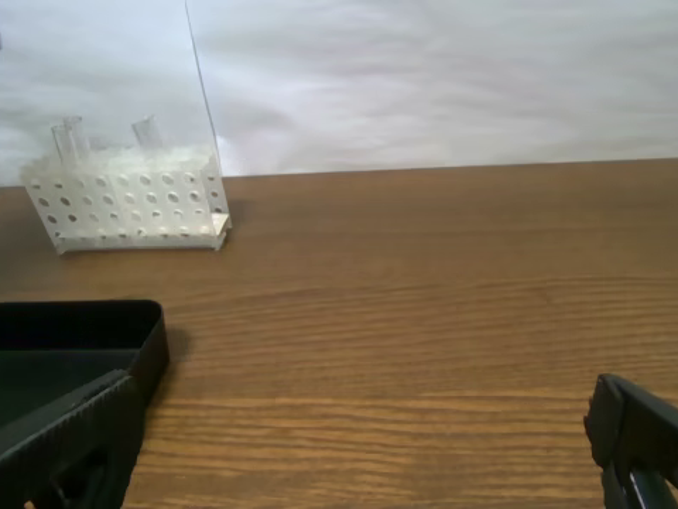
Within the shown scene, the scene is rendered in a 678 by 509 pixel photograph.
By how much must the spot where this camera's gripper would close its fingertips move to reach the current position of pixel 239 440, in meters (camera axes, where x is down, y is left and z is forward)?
(0.083, 0.067, 0.188)

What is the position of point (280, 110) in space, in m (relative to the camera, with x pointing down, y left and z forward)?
(-0.183, 0.074, 0.598)

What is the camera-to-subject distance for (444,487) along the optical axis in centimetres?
24.8

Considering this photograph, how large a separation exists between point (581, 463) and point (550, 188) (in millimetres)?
370

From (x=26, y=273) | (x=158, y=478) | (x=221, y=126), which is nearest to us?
(x=158, y=478)

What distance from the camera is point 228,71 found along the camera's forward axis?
0.58 m

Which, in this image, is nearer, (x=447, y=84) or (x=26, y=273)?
(x=26, y=273)

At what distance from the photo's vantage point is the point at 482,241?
1.492ft

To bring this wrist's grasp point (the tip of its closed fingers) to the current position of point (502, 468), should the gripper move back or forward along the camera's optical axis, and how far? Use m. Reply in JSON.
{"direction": "forward", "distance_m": 0.154}

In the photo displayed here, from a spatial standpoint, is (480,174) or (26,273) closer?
(26,273)

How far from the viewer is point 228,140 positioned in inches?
24.46

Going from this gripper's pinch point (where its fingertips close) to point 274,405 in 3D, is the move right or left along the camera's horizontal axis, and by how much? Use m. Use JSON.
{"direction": "left", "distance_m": 0.048}

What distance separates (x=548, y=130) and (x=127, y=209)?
0.51m

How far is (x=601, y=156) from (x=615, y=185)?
7.9cm

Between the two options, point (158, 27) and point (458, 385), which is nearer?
point (458, 385)

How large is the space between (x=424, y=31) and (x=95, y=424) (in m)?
0.56

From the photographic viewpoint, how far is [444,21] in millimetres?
531

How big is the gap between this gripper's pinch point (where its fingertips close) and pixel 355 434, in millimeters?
200

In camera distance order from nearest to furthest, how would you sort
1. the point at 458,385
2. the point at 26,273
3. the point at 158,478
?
the point at 158,478, the point at 458,385, the point at 26,273

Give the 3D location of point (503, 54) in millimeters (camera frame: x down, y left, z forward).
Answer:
(-239, -197, 543)

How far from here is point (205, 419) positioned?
303mm

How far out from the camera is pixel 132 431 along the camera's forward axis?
99mm

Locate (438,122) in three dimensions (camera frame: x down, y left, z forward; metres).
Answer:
(-0.171, -0.130, 0.594)

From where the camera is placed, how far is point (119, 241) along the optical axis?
49.5 cm

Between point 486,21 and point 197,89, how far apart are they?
1.177 feet

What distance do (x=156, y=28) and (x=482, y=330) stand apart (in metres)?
0.50

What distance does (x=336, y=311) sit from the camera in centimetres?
38.3
